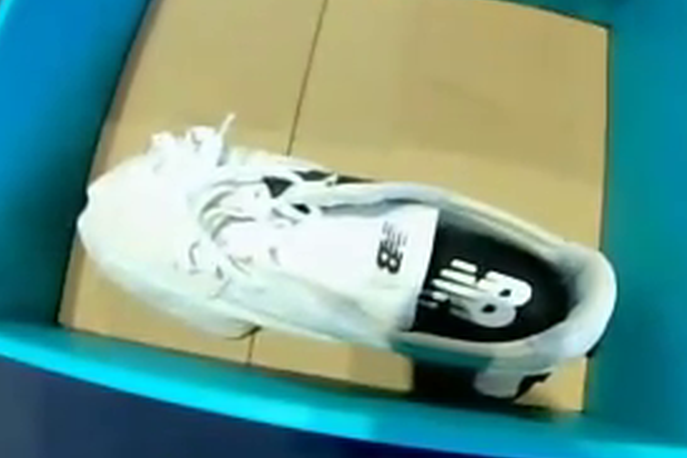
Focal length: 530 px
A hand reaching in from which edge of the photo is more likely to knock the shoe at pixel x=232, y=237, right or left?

Left.

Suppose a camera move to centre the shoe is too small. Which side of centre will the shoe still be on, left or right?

Left.

